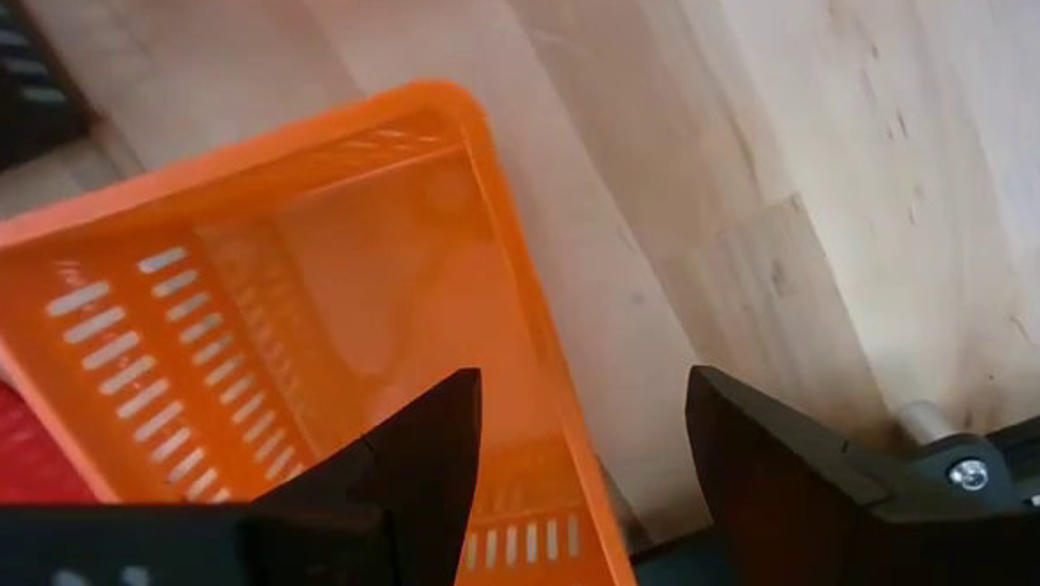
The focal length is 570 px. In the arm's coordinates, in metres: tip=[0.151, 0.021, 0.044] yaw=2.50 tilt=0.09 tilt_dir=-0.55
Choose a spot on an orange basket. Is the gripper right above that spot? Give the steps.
Orange basket: pixel (226, 306)
Going straight down, the gripper lands at: (581, 282)
Offset right in the picture ≈ -0.104 m
Offset up in the picture ≈ -0.008 m
Picture right, in the arm's axes = (cos(yaw), sin(yaw)) = (cos(2.50), sin(2.50)) = (-0.801, 0.598)
Picture up, in the arm's axes = (-sin(yaw), cos(yaw)) = (-0.598, -0.801)
Move = offset right × picture right + offset up × picture up = -0.104 × (-0.801, 0.598) + (-0.008) × (-0.598, -0.801) = (0.088, -0.056) m
New position = tip + move = (0.151, 0.021) + (0.088, -0.056) = (0.239, -0.035) m
Length of the move = √(0.088² + (-0.056)²) = 0.104 m
Lined up (within 0.02 m)? 0.104 ≥ 0.02, so no
